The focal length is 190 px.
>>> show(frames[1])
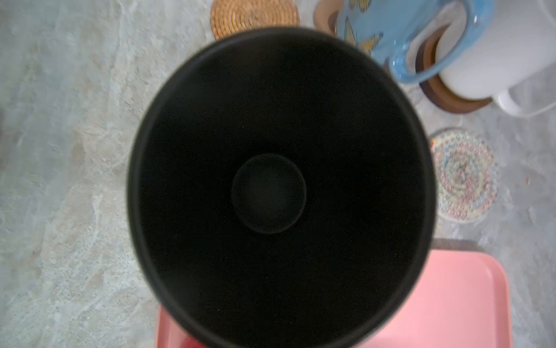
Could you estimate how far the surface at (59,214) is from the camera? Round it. 20 centimetres
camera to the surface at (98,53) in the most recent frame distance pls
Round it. 22 centimetres
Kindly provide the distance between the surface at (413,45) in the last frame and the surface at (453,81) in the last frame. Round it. 7 centimetres
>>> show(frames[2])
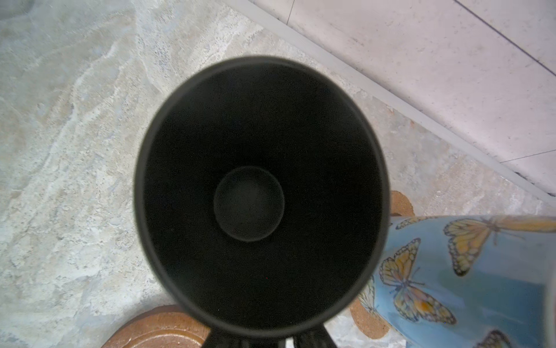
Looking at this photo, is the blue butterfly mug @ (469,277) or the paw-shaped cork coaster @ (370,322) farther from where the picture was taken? The paw-shaped cork coaster
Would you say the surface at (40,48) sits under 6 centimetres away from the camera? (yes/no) No
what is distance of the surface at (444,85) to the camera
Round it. 21 centimetres
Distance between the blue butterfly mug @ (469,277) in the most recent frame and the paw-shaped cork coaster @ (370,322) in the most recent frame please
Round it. 12 centimetres
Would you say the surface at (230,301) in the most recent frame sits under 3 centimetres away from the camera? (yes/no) No
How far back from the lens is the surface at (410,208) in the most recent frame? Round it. 20 centimetres
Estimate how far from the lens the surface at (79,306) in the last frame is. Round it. 14 centimetres
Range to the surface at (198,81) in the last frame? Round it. 7 centimetres
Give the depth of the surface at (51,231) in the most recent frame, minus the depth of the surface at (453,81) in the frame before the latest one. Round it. -8 centimetres
